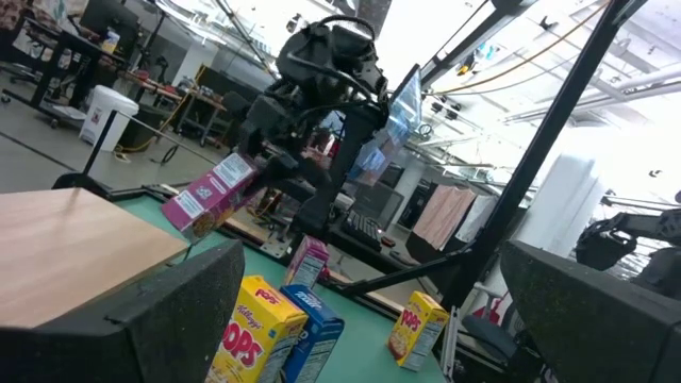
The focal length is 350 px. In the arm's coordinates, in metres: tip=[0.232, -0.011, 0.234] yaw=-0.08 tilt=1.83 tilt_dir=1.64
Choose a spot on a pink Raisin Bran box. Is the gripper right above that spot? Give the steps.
Pink Raisin Bran box: pixel (199, 209)
Spot straight below the gripper: below the image
Gap right in the image ≈ -0.154 m
Gap up in the image ≈ 0.302 m
Image right, in the arm's axes = (cos(yaw), sin(yaw)) = (cos(-0.08), sin(-0.08)) = (0.997, -0.080)
Image up, in the arm's axes = (-sin(yaw), cos(yaw)) = (0.080, 0.997)
Move = gap right · image right + gap up · image up = -0.154 · (0.997, -0.080) + 0.302 · (0.080, 0.997) = (-0.129, 0.313) m
Target = tip + move = (0.232, -0.011) + (-0.129, 0.313) = (0.103, 0.302) m
Length of the move = √((-0.129)² + 0.313²) = 0.339 m
Lined up (within 0.02 m)? 0.339 ≥ 0.02, so no
